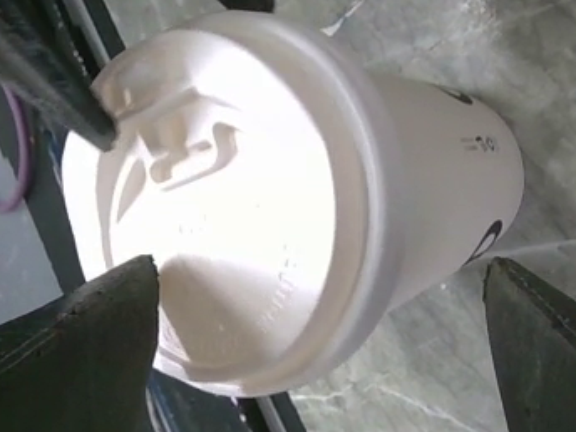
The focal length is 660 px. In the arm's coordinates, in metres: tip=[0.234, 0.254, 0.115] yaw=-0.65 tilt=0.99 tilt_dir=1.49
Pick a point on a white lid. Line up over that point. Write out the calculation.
White lid: at (211, 185)
Spot straight below the gripper: (322, 272)
Error right in the picture ≈ -0.014 m
Error up in the picture ≈ 0.021 m
Picture right, in the arm's axes = (cos(yaw), sin(yaw)) = (cos(-0.65), sin(-0.65)) = (0.796, -0.605)
Picture up, in the arm's axes = (-sin(yaw), cos(yaw)) = (0.605, 0.796)
Move = error right · picture right + error up · picture up = -0.014 · (0.796, -0.605) + 0.021 · (0.605, 0.796) = (0.002, 0.025) m
Target = tip + move = (0.234, 0.254) + (0.002, 0.025) = (0.236, 0.279) m
Distance to move = √(0.002² + 0.025²) = 0.025 m
Lined up before the move (within 0.02 m)? 0.025 ≥ 0.02, so no
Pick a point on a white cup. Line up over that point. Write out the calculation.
White cup: at (302, 190)
Spot straight below the gripper: (322, 272)
Error right in the picture ≈ 0.009 m, ignoring height (the point only appears left of the landing spot because of the viewpoint)
Error up in the picture ≈ 0.021 m
Picture right, in the arm's axes = (cos(yaw), sin(yaw)) = (cos(-0.65), sin(-0.65)) = (0.796, -0.605)
Picture up, in the arm's axes = (-sin(yaw), cos(yaw)) = (0.605, 0.796)
Move = error right · picture right + error up · picture up = 0.009 · (0.796, -0.605) + 0.021 · (0.605, 0.796) = (0.020, 0.011) m
Target = tip + move = (0.234, 0.254) + (0.020, 0.011) = (0.254, 0.265) m
Distance to move = √(0.020² + 0.011²) = 0.023 m
Lined up before the move (within 0.02 m)? 0.023 ≥ 0.02, so no
